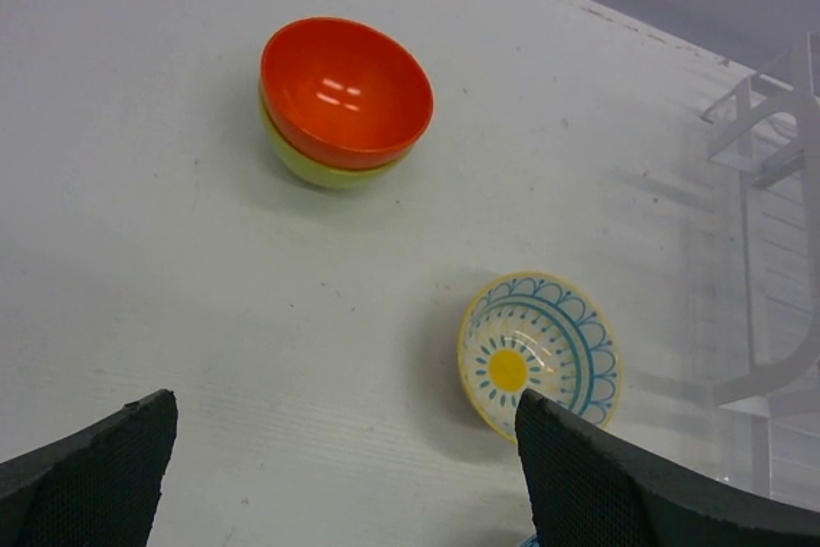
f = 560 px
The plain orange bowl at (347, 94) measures 11.0 centimeters across.
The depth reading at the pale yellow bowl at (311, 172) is 36.6 centimeters.
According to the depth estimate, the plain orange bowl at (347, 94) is 39.0 centimeters from the camera.
